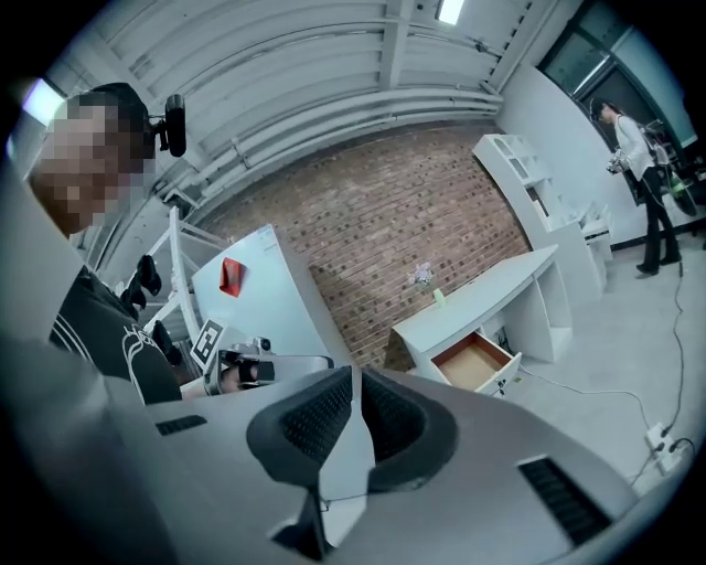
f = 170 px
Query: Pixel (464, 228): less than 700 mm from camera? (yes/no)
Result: no
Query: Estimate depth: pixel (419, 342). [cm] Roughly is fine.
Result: 76 cm
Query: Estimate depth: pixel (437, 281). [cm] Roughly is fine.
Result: 133 cm
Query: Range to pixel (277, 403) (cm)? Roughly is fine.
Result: 6 cm
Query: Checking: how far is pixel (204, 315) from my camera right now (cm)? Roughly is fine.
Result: 67 cm
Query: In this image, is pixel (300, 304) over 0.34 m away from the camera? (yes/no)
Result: yes
